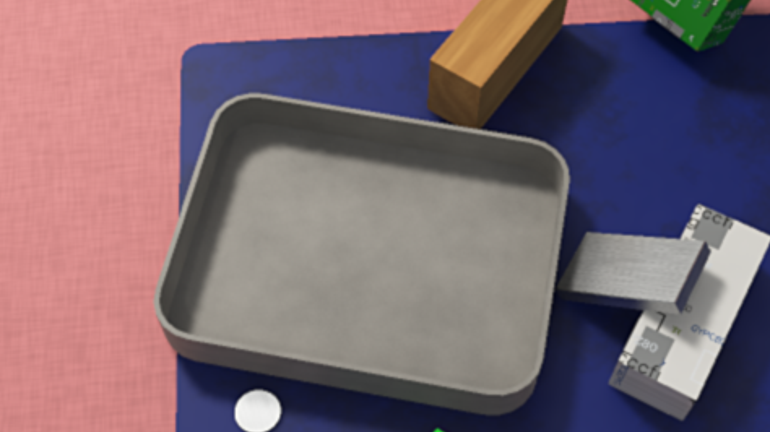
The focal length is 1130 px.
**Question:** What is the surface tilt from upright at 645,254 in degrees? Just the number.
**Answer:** 55

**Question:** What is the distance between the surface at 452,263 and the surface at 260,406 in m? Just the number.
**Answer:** 0.135

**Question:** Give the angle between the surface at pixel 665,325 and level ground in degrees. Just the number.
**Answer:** 0

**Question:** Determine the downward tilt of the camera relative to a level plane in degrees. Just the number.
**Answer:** 59

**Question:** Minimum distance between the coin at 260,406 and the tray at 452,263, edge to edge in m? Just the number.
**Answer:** 0.010

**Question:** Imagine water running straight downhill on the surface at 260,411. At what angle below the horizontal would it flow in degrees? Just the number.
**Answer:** 0

